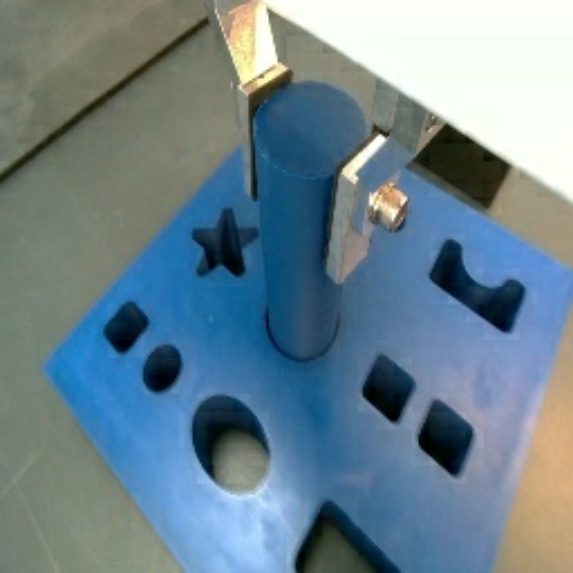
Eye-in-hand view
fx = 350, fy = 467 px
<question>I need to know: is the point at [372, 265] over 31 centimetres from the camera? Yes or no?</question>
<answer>No.</answer>
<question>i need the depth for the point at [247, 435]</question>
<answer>23 centimetres.</answer>
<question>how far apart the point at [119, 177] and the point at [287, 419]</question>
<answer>25 centimetres.</answer>
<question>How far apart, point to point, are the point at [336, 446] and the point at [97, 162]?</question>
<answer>31 centimetres.</answer>
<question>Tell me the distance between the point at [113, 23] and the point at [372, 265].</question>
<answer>35 centimetres.</answer>
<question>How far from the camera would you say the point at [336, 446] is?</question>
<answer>18 centimetres.</answer>
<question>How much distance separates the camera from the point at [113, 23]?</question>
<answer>38 centimetres.</answer>
